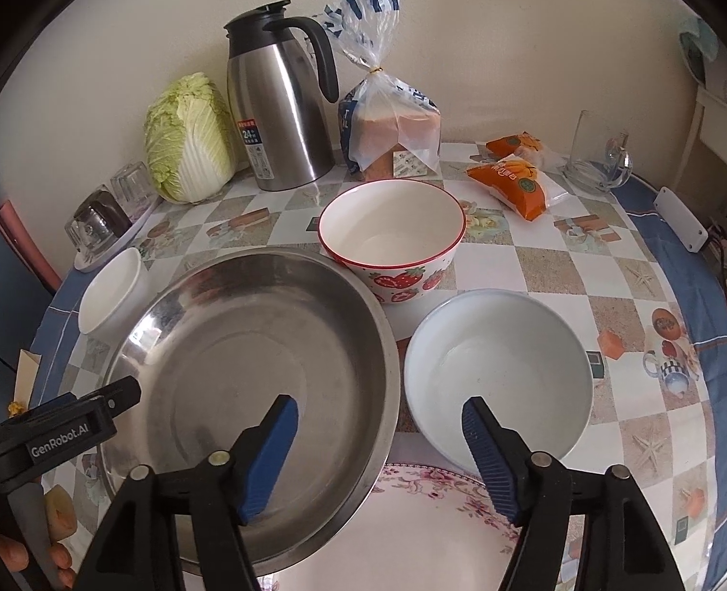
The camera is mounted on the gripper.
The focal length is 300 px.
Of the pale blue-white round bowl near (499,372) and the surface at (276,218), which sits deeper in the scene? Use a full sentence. Of the two, the pale blue-white round bowl near (499,372) and the surface at (276,218), the farther is the surface at (276,218).
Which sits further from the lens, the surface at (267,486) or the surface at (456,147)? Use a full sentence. Seen from the camera, of the surface at (456,147) and the surface at (267,486) the further one is the surface at (456,147).
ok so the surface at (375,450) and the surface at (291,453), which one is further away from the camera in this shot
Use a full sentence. Of the two, the surface at (375,450) and the surface at (291,453), the farther is the surface at (291,453).
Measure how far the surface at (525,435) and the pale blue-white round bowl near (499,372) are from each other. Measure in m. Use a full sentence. From the surface at (525,435) to the pale blue-white round bowl near (499,372) it is 0.047 metres.
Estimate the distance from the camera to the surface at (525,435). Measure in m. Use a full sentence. The surface at (525,435) lies at roughly 0.144 metres from the camera.
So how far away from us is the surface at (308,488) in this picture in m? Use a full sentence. The camera is separated from the surface at (308,488) by 0.136 metres.
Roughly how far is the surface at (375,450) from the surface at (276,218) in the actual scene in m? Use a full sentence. Between the surface at (375,450) and the surface at (276,218), the distance is 0.296 metres.
